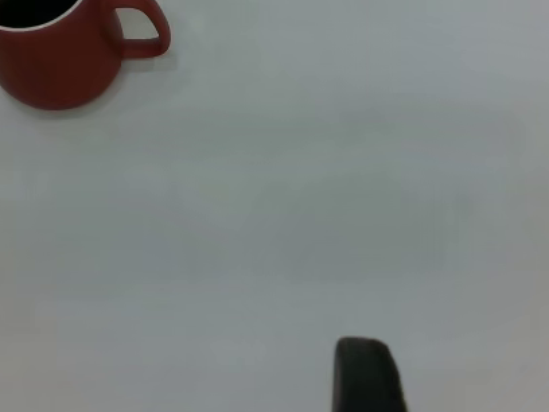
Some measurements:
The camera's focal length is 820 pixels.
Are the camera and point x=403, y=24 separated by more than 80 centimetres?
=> no
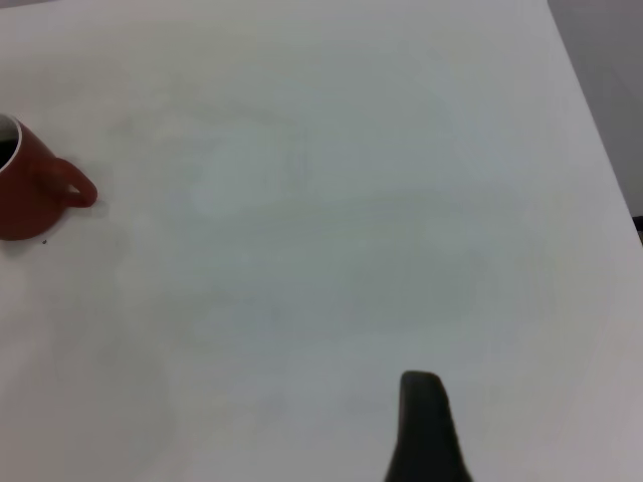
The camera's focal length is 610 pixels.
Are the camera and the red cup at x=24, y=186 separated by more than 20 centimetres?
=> yes
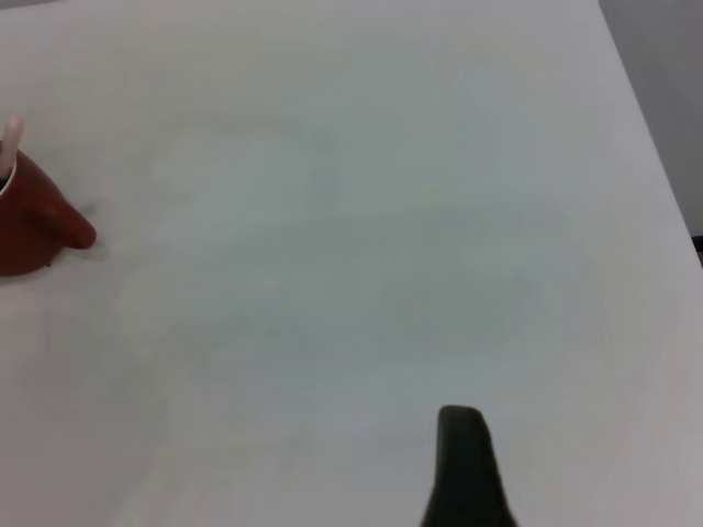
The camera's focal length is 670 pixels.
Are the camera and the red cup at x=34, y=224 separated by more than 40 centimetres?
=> yes
